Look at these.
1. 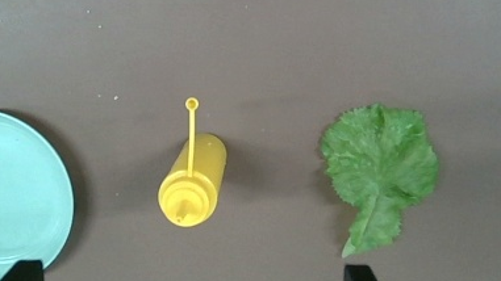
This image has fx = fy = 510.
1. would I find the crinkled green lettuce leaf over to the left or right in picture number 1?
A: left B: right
B
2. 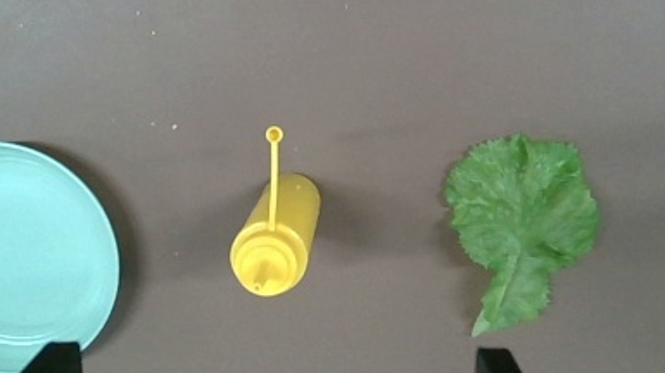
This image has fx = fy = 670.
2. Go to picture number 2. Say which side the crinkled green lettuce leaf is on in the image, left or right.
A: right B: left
A
